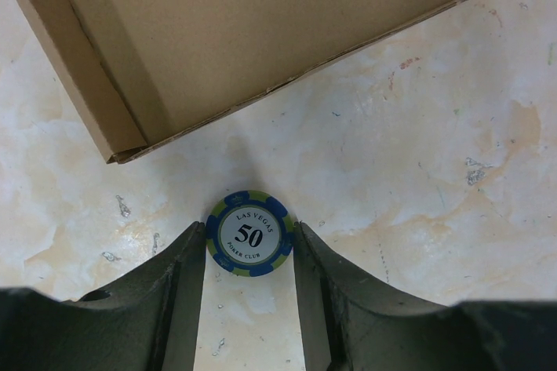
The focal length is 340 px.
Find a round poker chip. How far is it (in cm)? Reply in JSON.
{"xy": [249, 223], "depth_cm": 14.9}
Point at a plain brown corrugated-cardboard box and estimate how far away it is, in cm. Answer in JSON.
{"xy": [164, 63], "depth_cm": 14.0}
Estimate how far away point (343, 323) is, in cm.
6.6
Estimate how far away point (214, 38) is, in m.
0.138
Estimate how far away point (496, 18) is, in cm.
13.2
